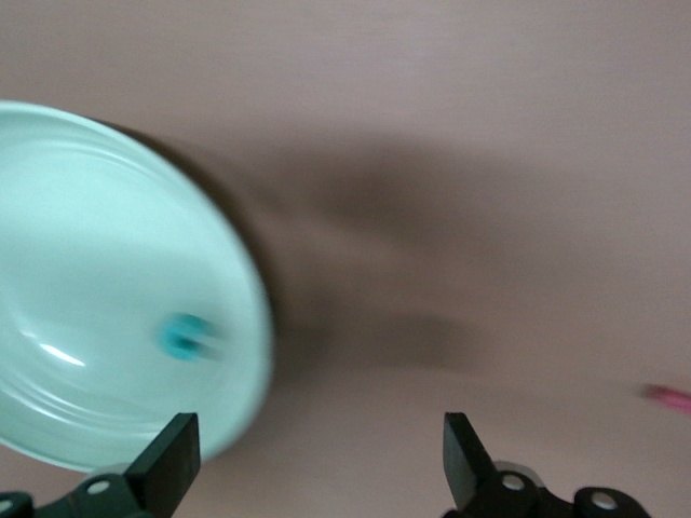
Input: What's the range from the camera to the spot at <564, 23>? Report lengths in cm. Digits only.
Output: 16.2
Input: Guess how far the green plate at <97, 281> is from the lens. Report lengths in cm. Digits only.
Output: 21.6
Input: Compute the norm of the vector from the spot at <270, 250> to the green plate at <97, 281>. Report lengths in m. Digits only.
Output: 0.094
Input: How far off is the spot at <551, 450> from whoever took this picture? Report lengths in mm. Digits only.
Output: 238
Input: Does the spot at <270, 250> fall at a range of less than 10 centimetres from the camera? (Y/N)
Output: N
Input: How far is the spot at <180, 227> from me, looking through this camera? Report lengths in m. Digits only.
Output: 0.200
